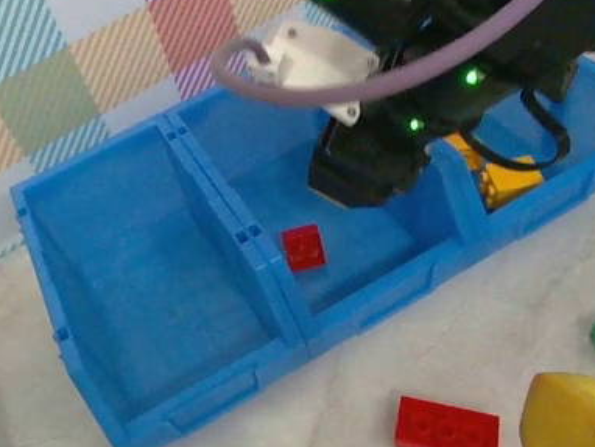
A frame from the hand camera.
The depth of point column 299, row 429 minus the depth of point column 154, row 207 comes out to -0.108m.
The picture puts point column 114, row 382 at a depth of 0.471m.
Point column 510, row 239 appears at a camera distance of 0.516m.
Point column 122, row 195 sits 0.550m from the camera.
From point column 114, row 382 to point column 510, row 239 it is 0.333m.
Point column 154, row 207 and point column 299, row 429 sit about 0.241m from each other.
